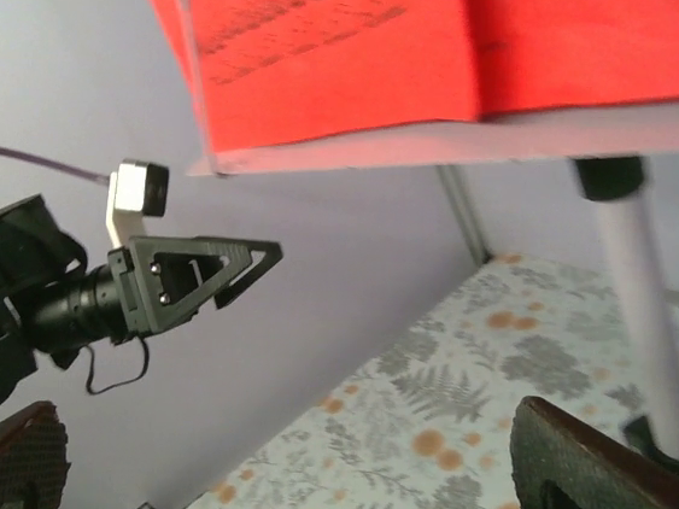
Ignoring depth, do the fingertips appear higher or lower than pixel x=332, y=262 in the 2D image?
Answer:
lower
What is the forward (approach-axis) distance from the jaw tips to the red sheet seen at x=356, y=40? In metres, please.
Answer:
0.130
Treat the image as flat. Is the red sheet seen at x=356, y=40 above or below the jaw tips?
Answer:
above
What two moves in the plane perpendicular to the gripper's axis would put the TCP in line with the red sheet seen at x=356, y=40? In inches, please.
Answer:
right: 0.8 and up: 2.3
